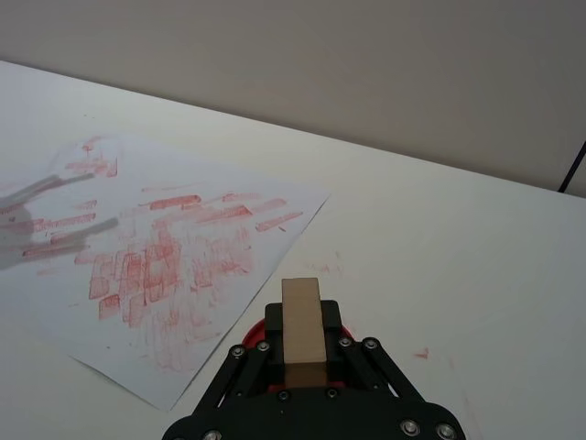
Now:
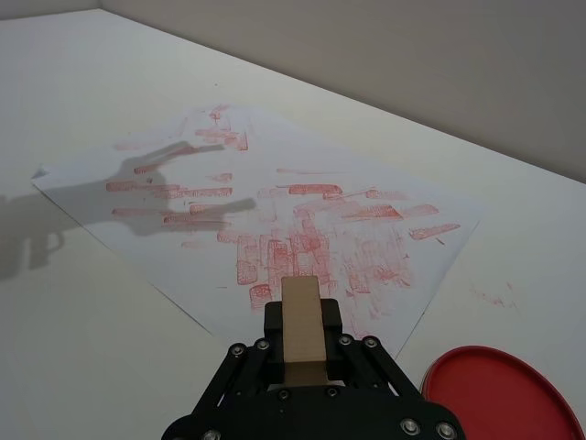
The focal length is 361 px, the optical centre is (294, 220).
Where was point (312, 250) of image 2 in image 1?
[165, 257]
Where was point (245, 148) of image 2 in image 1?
[115, 173]
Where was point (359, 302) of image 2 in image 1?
[201, 295]
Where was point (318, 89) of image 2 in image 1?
[193, 107]
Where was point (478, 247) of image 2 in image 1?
[316, 228]
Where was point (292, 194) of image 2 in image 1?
[153, 210]
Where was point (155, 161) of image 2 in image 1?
[21, 199]
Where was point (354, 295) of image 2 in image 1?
[197, 290]
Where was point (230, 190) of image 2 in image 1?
[93, 215]
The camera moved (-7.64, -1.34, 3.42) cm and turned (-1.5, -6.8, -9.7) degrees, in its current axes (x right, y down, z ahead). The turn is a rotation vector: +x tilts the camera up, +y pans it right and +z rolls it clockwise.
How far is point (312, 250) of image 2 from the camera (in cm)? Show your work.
In image 1: (165, 257)
Lens distortion: small
Corrected for the turn = (165, 257) rotated by (1.5, 6.8, 9.7) degrees = (208, 228)
Parallax in x = 208 − 312 = -104 px
Pixels from centre = 208 − 294 = -86 px
Depth = (focal length × move right − pixels from centre × move ahead) / parallax = (361 × (-7.64) − (-86) × 3.42) / (-104) = (-2758.04 − (-294.12)) / (-104) = -2463.92 / (-104) = 23.7 cm
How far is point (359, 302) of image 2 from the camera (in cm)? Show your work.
In image 1: (201, 295)
Lens distortion: small
Corrected for the turn = (201, 295) rotated by (1.5, 6.8, 9.7) degrees = (236, 271)
Parallax in x = 236 − 359 = -123 px
Pixels from centre = 236 − 294 = -58 px
Depth = (focal length × move right − pixels from centre × move ahead) / parallax = (361 × (-7.64) − (-58) × 3.42) / (-123) = (-2758.04 − (-198.36)) / (-123) = -2559.68 / (-123) = 20.8 cm
